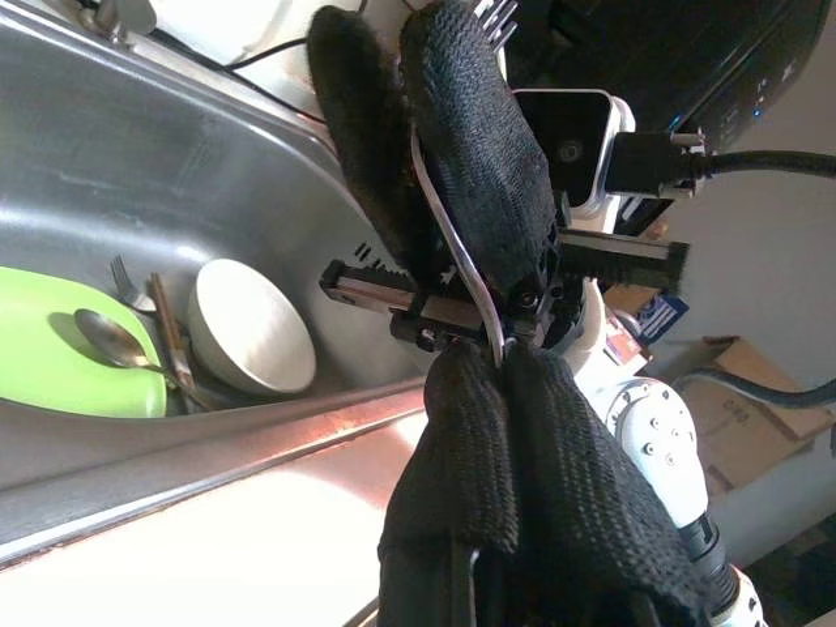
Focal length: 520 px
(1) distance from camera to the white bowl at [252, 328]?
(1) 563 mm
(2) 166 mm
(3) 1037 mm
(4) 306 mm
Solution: (1)
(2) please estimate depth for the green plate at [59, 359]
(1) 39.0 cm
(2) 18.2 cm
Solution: (1)
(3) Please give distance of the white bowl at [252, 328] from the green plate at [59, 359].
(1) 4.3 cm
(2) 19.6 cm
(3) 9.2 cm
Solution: (2)
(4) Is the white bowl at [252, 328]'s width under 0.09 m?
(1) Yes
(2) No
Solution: (2)
